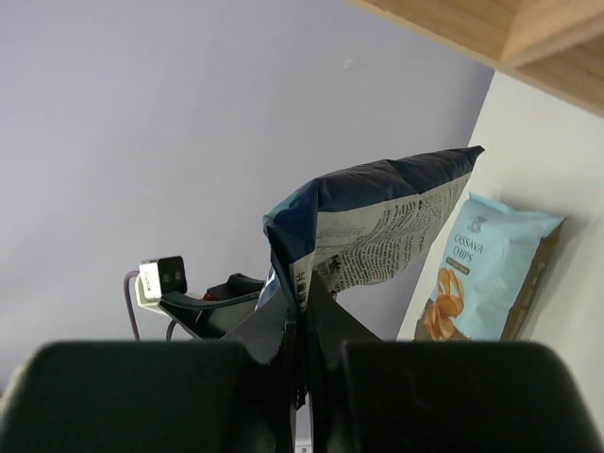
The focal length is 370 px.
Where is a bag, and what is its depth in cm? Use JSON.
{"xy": [500, 245], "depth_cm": 44.5}
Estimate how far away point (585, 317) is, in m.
0.39
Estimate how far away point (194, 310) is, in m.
0.30
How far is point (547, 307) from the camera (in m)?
0.44
